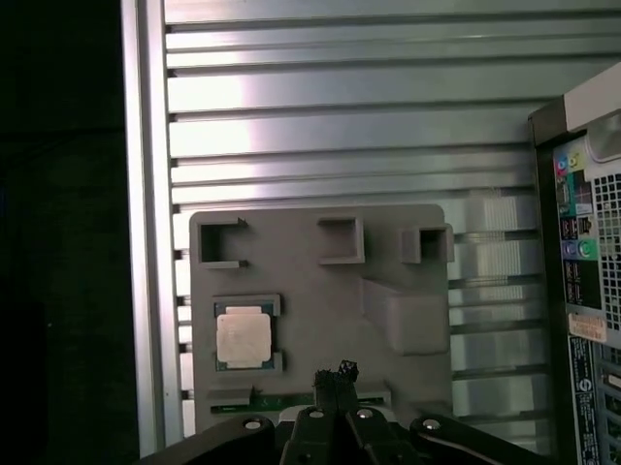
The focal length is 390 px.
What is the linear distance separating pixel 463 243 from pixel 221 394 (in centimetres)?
24.1

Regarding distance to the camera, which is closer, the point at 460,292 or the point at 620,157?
the point at 620,157

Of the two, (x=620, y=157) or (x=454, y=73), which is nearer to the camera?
(x=620, y=157)

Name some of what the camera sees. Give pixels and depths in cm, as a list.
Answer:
- tray (319, 290): 32.6 cm
- cpu (243, 337): 30.7 cm

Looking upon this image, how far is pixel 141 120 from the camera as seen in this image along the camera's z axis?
33.2cm

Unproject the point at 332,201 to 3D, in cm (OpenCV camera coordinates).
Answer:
(2.0, -3.2, 33.6)

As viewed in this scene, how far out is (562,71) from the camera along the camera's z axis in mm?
344

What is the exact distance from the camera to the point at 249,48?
0.337 metres

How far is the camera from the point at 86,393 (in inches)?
44.86

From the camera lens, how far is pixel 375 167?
0.338 m

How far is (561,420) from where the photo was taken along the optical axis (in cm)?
32.3

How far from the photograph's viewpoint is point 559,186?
1.035 feet

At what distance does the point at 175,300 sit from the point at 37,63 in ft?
4.046

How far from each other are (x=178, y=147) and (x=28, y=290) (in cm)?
111.8

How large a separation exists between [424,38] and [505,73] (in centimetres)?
7.9

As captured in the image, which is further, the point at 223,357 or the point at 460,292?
the point at 460,292

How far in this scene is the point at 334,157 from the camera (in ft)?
1.107

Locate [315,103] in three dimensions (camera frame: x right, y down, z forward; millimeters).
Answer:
(6, -118, 337)
